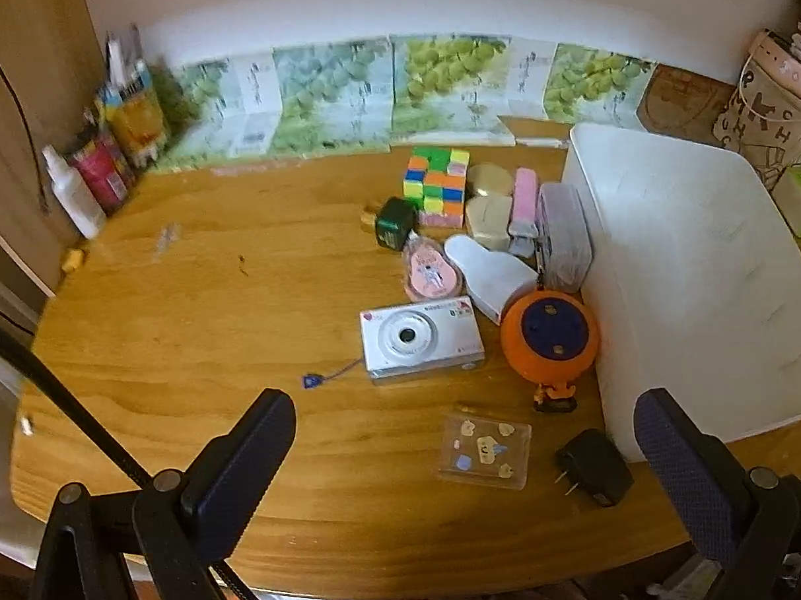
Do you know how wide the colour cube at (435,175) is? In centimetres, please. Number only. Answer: 6
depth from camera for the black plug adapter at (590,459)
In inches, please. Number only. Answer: 11
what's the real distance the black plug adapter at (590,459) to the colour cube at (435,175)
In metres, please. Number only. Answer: 0.28
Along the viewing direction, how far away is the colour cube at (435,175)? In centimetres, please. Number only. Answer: 38
